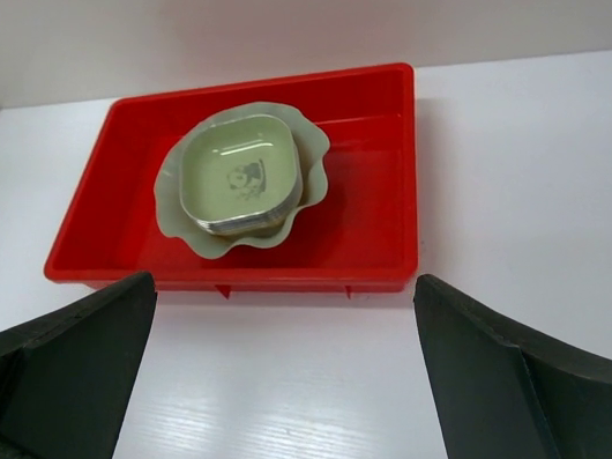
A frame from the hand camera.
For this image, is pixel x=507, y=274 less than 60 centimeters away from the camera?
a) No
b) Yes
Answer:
b) Yes
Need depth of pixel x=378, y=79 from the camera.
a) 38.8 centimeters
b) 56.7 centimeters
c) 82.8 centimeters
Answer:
b) 56.7 centimeters
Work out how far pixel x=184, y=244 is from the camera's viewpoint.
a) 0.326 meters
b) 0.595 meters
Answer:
b) 0.595 meters
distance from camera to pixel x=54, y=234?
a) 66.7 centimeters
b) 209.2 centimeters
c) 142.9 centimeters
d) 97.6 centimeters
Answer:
a) 66.7 centimeters
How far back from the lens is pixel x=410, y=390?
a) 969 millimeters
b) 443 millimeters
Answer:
b) 443 millimeters
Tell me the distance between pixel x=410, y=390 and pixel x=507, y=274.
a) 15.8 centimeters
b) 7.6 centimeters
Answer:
a) 15.8 centimeters
